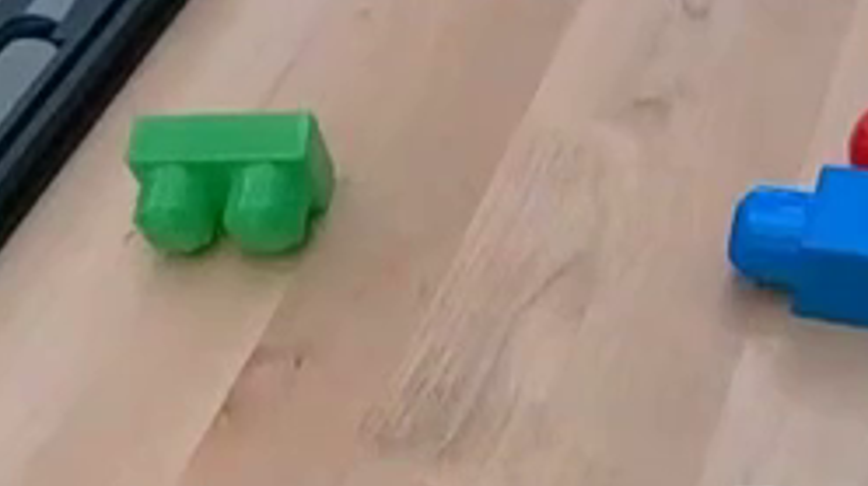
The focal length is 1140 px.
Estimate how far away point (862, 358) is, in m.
0.320
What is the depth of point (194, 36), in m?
0.461
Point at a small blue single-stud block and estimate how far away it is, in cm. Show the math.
Location: (848, 243)
Edges: (833, 319), (856, 170)
Size in the image = √((856 − 833)² + (319 − 170)²) = 151 px
Physical size ≈ 4.2 cm
Depth = focal length × physical size / size in the image = 1140 × 4.2 / 151 = 31.7 cm
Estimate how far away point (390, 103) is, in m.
0.417
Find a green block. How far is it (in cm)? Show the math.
Location: (232, 169)
Edges: (141, 183), (330, 183)
Size in the image = 330 − 141 = 189 px
Physical size ≈ 6.3 cm
Depth = focal length × physical size / size in the image = 1140 × 6.3 / 189 = 38.0 cm
